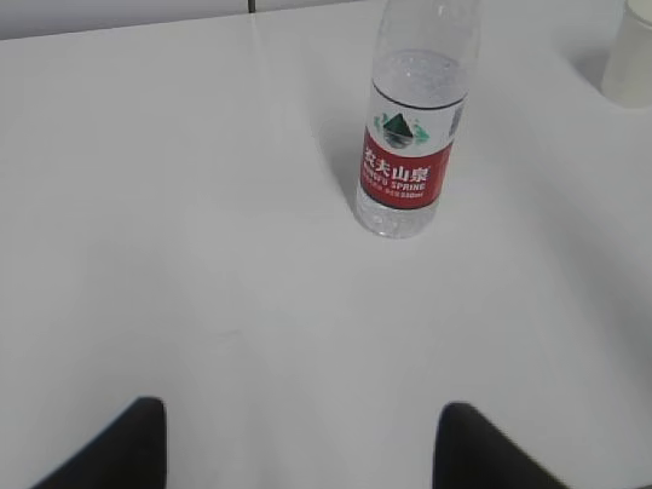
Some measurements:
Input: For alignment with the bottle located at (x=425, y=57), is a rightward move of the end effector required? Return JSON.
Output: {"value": true}
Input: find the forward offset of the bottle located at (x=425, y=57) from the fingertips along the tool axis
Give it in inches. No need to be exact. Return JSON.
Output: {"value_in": 10}
